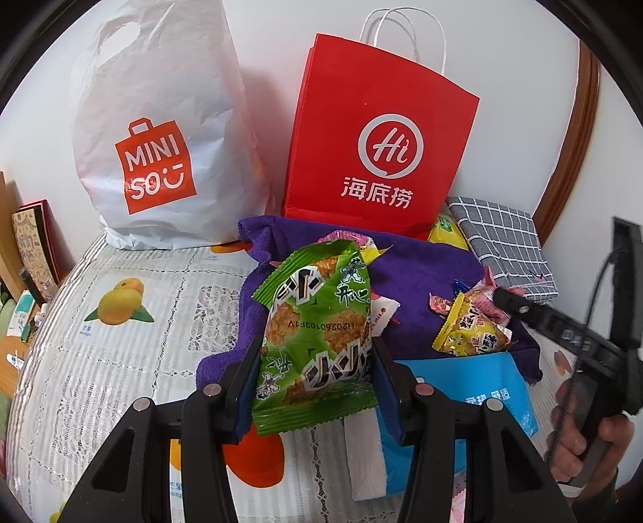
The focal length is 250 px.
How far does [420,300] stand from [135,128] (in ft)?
1.23

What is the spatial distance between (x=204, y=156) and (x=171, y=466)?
26.4cm

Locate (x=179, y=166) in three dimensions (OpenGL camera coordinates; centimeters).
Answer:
(-13.9, 11.4, -20.5)

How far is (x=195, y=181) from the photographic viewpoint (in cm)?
21.7

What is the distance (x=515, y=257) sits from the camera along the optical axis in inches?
15.32

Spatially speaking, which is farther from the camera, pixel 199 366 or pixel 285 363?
pixel 199 366

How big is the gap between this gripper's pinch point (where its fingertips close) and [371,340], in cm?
3.7

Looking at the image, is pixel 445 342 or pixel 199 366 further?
pixel 445 342

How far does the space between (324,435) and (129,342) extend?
18.2cm

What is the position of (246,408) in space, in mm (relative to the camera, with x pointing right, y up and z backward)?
(-25, -46, -77)

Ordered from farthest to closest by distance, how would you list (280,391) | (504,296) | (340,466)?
(504,296) → (340,466) → (280,391)

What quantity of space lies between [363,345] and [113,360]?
0.20 metres

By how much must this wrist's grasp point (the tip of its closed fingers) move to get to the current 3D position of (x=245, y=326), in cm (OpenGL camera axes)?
(-5.2, 0.0, -4.3)

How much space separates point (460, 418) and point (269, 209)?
0.32 meters

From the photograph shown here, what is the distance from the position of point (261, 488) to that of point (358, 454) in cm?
6.8

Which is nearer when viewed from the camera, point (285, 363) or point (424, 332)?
point (285, 363)

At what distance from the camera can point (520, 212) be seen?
0.44m

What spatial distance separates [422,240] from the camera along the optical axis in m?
0.36

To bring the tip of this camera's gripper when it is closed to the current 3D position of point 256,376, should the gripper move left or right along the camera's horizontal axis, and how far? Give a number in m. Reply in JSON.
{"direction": "left", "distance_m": 0.023}

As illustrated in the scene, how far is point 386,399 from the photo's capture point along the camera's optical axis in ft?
0.27

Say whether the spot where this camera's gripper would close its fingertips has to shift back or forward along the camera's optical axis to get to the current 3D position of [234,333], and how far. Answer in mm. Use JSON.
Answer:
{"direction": "forward", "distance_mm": 73}

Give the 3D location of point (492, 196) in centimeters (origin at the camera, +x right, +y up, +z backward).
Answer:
(39.6, 18.7, -43.3)

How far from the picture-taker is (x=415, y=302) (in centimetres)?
28.1

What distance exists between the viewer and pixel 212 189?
0.760 ft

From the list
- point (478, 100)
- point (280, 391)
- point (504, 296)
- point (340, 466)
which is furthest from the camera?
point (478, 100)

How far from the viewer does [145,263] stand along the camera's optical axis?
0.802 ft

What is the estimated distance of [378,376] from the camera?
91 millimetres
